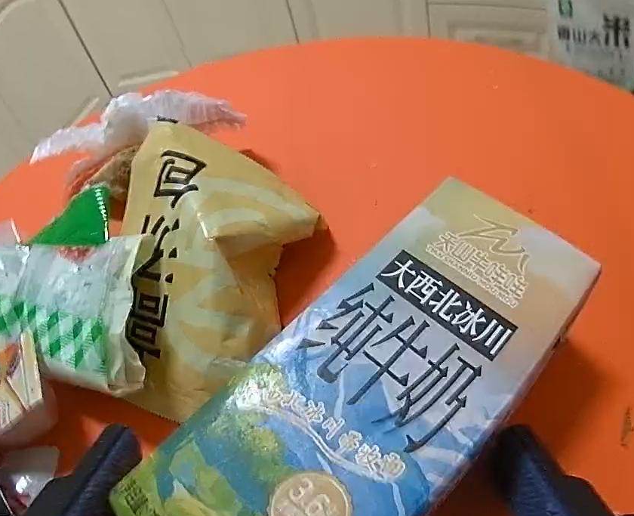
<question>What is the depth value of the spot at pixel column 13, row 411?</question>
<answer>5.1 inches</answer>
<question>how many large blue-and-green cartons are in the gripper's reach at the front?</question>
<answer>just one</answer>
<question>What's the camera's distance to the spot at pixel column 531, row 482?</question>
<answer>3.3 inches</answer>
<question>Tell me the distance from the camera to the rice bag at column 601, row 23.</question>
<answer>37.7 inches</answer>
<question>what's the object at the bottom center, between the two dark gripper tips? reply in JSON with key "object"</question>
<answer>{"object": "milk carton"}</answer>
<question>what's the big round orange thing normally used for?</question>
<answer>It's a table, used for putting things on, such as food and drink.</answer>
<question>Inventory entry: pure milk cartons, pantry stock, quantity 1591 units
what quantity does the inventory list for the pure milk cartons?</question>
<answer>The inventory lists 1591 units of pure milk cartons.</answer>
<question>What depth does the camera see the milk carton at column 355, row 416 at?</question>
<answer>3.4 inches</answer>
